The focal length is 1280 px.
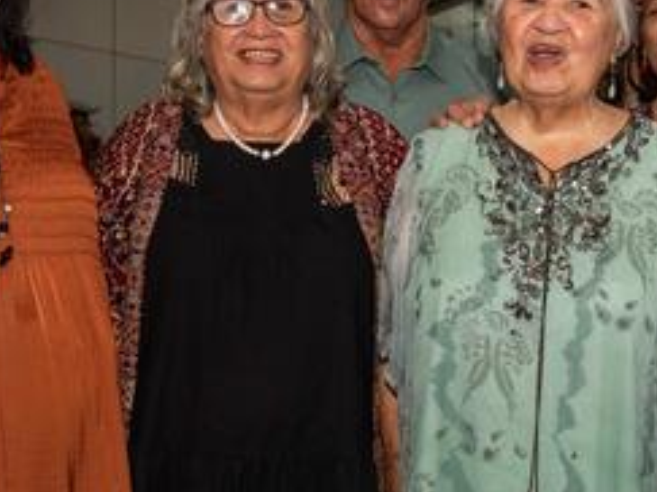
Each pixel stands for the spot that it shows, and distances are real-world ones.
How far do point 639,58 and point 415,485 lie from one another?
69.5 inches

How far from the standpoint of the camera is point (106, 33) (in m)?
13.0

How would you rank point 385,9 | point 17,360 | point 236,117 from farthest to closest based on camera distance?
1. point 385,9
2. point 236,117
3. point 17,360

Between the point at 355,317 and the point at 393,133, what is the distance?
1.64 ft

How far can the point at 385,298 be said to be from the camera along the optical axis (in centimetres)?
262

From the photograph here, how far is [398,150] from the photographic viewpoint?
2859mm

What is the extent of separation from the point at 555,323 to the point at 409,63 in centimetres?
149

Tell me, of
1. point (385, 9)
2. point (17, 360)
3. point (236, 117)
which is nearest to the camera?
point (17, 360)

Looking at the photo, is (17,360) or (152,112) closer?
(17,360)

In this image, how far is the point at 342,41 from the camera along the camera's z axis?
3.74 metres

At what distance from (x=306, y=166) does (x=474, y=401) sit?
62cm

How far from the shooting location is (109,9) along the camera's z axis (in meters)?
13.0

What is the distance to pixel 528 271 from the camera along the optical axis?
7.89 feet

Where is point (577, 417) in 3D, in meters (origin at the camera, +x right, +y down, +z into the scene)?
(0.45, 0.31, 2.38)

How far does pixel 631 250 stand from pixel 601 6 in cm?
47

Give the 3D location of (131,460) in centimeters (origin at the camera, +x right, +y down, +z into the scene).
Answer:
(-39, 43, 254)

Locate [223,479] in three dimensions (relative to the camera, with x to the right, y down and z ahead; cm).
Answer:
(-21, 46, 254)

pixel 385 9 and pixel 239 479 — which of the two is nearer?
pixel 239 479

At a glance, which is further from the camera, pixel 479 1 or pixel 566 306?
pixel 479 1

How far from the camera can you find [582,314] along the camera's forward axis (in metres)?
2.38

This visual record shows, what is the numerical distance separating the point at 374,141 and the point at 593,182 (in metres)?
0.56

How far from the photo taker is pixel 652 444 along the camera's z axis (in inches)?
95.0

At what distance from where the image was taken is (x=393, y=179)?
279 centimetres
